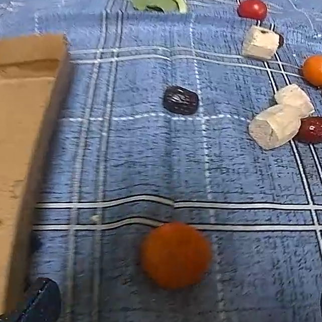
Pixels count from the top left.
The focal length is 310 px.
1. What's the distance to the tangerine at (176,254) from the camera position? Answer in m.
The distance from the camera to the tangerine at (176,254) is 0.143 meters.
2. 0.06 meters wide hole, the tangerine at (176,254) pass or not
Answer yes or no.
Yes.
